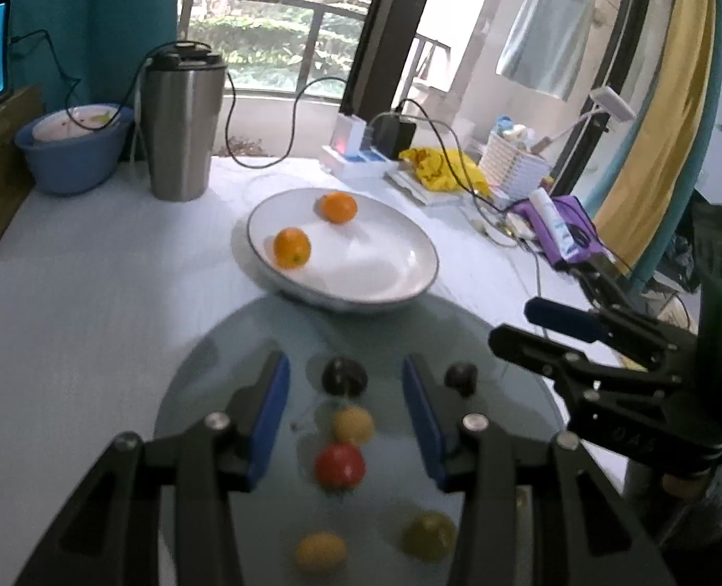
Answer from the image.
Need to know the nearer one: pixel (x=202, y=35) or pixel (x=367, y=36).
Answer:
pixel (x=367, y=36)
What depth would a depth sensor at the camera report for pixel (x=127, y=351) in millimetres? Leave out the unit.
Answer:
172
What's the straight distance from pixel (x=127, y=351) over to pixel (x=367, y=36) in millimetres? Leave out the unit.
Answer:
574
